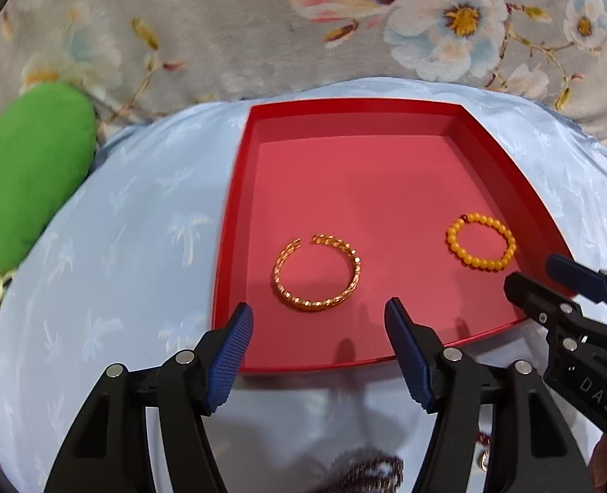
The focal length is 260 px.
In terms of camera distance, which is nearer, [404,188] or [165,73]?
[404,188]

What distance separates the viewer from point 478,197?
208 mm

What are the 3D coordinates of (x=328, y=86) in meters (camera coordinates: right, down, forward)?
(0.035, -0.243, 0.343)

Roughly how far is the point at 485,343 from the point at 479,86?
18.51 inches

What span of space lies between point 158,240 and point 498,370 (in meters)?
0.245

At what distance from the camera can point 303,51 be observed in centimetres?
30.8

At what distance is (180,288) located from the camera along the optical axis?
0.179 metres

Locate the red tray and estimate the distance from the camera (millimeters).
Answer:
[232, 224], 169 millimeters

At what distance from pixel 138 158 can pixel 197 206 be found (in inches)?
5.90

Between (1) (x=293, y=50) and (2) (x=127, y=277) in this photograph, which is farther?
(1) (x=293, y=50)

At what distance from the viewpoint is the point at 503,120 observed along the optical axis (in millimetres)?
254

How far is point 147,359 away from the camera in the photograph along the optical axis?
147mm

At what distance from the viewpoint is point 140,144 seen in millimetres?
290

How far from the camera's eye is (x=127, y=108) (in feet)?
1.132

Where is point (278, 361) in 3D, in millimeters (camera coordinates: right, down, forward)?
(-16, 70, 148)

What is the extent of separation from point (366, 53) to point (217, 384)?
43.3 centimetres

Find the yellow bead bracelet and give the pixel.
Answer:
[481,244]

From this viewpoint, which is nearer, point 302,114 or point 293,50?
point 302,114

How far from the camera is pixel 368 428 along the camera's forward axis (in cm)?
11.8

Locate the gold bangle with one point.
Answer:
(318, 273)
